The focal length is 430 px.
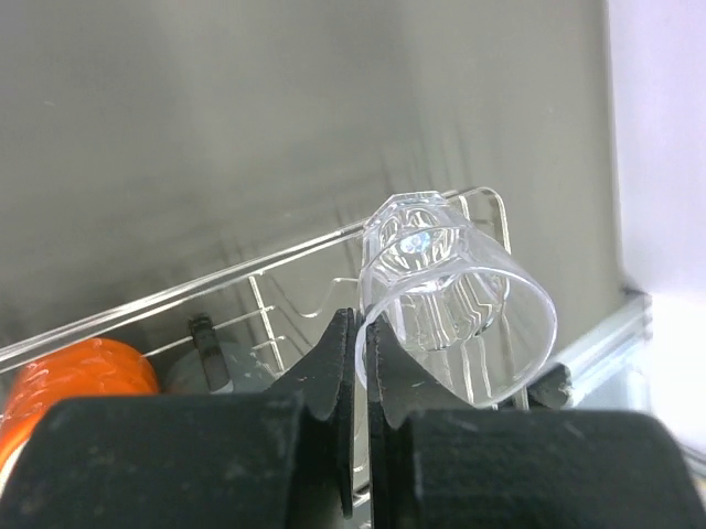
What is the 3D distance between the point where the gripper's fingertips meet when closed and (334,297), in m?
0.262

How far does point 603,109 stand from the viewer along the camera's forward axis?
1.838ft

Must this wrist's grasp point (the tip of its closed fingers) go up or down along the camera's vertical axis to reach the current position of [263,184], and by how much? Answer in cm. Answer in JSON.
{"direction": "up", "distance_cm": 8.6}

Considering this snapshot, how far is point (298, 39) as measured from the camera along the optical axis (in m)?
0.350

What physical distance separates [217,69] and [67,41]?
0.312ft

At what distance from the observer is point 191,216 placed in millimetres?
334

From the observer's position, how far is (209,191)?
1.107ft

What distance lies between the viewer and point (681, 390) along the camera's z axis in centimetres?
70.7

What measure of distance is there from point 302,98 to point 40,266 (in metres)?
0.232

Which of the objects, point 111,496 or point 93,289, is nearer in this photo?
point 111,496

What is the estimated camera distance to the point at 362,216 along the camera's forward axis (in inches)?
16.09

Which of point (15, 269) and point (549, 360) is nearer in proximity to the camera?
point (15, 269)

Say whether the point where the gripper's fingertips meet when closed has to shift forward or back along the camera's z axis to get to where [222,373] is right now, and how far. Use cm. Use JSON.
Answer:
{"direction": "forward", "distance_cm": 12.0}

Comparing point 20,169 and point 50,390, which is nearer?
point 50,390

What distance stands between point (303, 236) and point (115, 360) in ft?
0.578

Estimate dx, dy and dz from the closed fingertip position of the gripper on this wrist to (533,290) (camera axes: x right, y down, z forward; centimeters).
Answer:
(5.1, -1.2, -2.0)

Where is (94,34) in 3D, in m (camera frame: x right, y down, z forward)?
(-0.176, -0.154, 0.284)

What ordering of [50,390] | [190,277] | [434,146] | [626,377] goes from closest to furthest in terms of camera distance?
1. [50,390]
2. [190,277]
3. [434,146]
4. [626,377]

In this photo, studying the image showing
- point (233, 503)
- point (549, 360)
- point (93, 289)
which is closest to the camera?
point (233, 503)

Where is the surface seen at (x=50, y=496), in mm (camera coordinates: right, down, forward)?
(-22, 16, 30)

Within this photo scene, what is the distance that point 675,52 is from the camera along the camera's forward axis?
524 millimetres

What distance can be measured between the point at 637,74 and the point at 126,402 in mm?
693

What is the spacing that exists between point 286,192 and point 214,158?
0.064 m

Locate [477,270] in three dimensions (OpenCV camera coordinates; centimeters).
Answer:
(3.3, 0.2, 12.2)

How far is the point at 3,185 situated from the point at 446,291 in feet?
0.962

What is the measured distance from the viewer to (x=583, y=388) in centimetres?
64.6

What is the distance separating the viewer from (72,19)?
27.7cm
